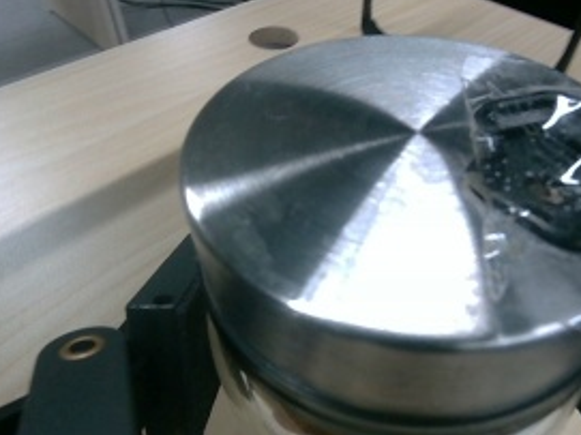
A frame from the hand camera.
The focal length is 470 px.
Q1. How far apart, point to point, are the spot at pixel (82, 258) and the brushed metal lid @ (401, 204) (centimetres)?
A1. 24.8 cm

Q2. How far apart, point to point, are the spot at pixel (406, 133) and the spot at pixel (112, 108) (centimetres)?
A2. 34.5 cm

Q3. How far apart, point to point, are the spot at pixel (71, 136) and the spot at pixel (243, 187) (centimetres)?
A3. 32.2 cm

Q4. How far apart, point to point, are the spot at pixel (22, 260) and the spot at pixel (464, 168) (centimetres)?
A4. 27.0 cm

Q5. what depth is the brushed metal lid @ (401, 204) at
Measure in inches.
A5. 2.4 in

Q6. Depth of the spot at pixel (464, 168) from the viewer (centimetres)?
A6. 6.4 cm

